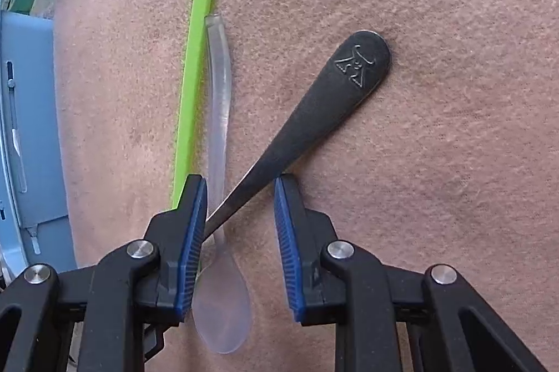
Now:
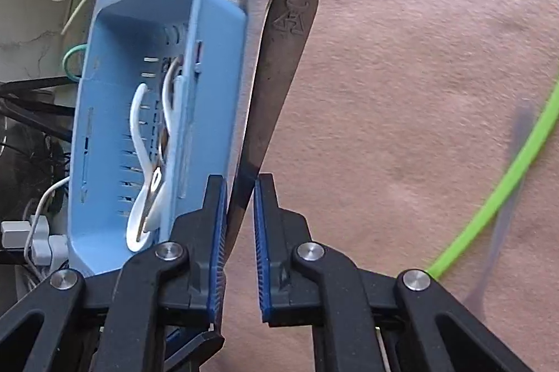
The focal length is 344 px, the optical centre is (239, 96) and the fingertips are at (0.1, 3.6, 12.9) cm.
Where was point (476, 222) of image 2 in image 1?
[179, 163]
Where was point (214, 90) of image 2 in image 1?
[32, 98]
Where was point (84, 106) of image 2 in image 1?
out of view
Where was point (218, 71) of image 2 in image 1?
[33, 81]
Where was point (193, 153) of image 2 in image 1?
[23, 155]
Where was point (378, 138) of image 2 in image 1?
[118, 104]
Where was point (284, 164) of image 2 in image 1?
[79, 146]
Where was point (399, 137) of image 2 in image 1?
[129, 100]
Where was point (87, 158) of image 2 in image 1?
out of view
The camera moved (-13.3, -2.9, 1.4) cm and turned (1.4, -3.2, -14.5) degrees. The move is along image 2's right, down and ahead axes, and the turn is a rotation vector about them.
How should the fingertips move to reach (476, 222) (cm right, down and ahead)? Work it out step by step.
In image 1: (179, 163)
Lens distortion: too large to triangulate
Depth by eye ≈ 12.9 cm
Right of the camera ≈ 11.4 cm
Down from the camera ≈ 6.1 cm
From the fingertips = (right, down, depth) − fingertips = (11.4, 6.1, 12.9) − (0.1, 3.6, 12.9) = (11.3, 2.5, 0.0) cm
Is that point where the fingertips would close? no
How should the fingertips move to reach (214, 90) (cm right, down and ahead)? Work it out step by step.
In image 1: (32, 98)
Lens distortion: too large to triangulate
Depth by eye ≈ 23.8 cm
Right of the camera = (x − centre x) × depth / focal length = (214 − 239) × 23.8 / 344 = -1.7 cm
Down from the camera = (y − centre y) × depth / focal length = (90 − 96) × 23.8 / 344 = -0.4 cm
From the fingertips = (right, down, depth) − fingertips = (-1.7, -0.4, 23.8) − (0.1, 3.6, 12.9) = (-1.8, -4.0, 10.9) cm
Is that point where the fingertips would close? no
